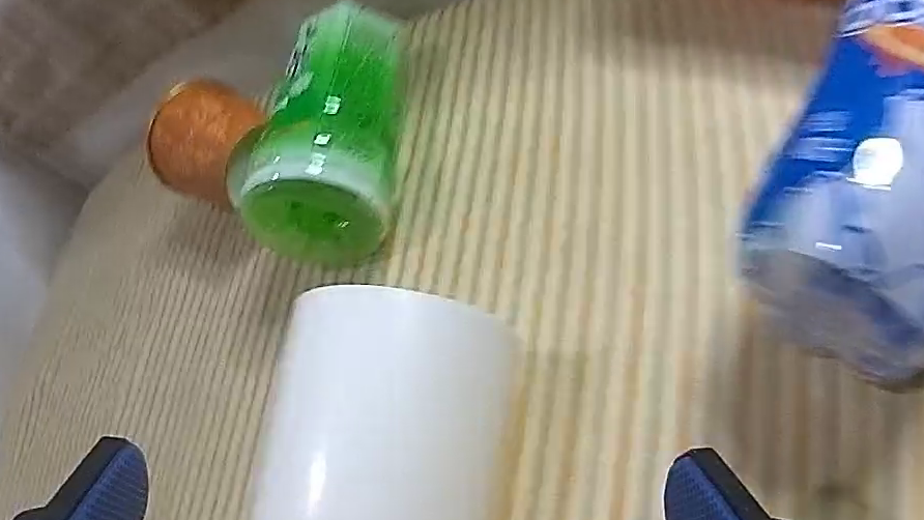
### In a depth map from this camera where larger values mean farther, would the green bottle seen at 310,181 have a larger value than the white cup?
yes

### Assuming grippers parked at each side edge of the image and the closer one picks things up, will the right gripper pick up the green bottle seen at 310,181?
no

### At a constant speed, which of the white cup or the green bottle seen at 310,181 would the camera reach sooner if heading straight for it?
the white cup

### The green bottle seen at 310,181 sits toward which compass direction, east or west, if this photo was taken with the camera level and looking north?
west

